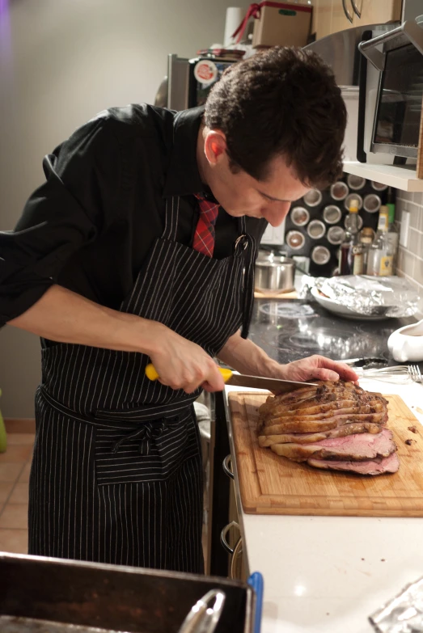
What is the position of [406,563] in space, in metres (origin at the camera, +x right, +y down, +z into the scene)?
(0.31, 0.39, 1.01)

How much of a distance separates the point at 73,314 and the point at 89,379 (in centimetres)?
22

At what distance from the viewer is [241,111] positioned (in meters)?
1.07

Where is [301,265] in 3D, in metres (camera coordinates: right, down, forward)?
(0.45, -0.25, 3.20)

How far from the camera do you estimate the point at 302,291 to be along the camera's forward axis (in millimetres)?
2799

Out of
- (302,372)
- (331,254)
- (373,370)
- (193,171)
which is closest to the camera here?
(193,171)

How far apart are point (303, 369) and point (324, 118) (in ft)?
2.24

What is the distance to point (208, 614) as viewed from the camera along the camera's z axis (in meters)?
0.66

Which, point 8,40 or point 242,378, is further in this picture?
point 8,40

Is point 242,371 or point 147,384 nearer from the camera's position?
point 147,384

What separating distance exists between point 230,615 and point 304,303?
2.06 meters

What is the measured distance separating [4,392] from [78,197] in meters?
2.96

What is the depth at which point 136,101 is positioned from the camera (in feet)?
11.8

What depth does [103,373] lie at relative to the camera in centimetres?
138

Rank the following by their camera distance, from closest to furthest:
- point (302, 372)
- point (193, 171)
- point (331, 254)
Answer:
point (193, 171) < point (302, 372) < point (331, 254)

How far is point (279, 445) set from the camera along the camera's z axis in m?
1.31

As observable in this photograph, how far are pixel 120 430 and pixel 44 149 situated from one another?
2.57 metres

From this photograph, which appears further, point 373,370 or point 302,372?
point 373,370

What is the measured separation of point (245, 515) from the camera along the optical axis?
1.15 meters

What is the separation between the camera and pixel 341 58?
2182 mm

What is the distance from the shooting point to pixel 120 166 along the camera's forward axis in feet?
4.06

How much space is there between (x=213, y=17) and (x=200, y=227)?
8.37 feet

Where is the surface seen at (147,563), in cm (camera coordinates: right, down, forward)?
(-15, 58, 150)
